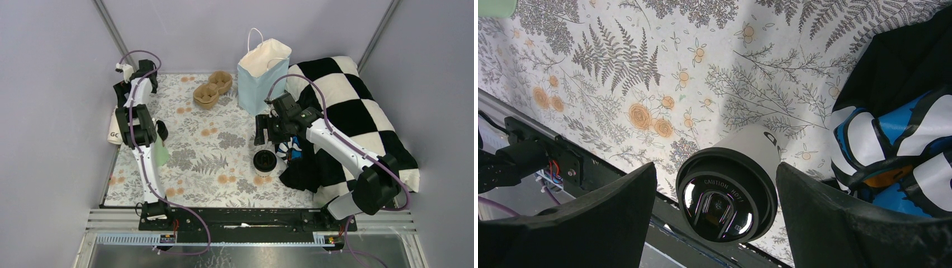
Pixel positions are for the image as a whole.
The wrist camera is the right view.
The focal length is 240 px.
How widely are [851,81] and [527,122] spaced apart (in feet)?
1.819

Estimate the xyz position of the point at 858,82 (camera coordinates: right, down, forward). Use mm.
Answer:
(128, -49, 217)

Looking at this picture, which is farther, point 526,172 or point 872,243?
point 526,172

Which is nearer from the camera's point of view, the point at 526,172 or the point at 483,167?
the point at 483,167

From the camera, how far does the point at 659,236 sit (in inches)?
16.92

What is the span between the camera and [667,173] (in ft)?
1.215

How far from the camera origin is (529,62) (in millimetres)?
399

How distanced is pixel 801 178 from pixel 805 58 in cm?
17.0

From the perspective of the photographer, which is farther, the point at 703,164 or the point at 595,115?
the point at 595,115

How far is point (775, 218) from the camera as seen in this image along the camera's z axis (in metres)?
0.324

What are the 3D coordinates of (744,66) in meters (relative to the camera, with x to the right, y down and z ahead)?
(0.029, -0.077, 0.265)

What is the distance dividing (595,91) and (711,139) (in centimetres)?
19.7

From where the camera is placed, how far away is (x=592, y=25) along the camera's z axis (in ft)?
1.061

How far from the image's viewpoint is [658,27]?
0.287 meters

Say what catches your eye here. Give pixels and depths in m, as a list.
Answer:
- upright coffee cup (729,187): 0.180 m
- table (646,56): 0.308 m

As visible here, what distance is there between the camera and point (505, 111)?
19.02 inches

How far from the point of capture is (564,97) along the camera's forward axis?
1.306ft

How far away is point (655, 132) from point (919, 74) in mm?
297
